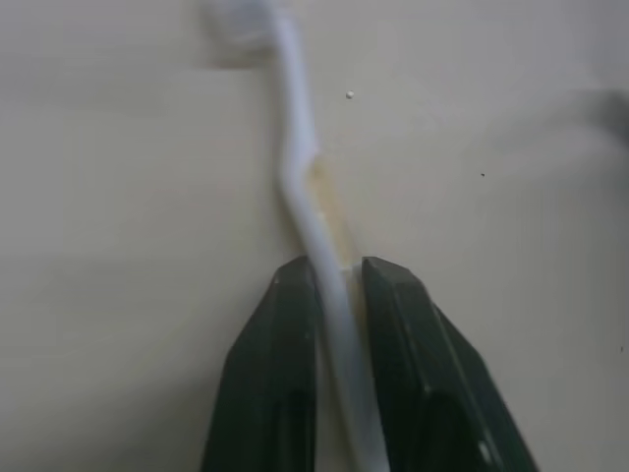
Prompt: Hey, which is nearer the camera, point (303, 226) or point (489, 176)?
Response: Comparing point (303, 226) with point (489, 176), the nearer to the camera is point (303, 226).

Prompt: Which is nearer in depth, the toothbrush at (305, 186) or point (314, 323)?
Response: Between the toothbrush at (305, 186) and point (314, 323), the lens is nearest to point (314, 323).

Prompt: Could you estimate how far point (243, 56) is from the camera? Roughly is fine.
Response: The depth of point (243, 56) is 11 centimetres.

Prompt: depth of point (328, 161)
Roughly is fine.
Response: The camera sees point (328, 161) at a depth of 10 centimetres.

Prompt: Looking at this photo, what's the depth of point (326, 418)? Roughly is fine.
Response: The scene depth at point (326, 418) is 9 centimetres.

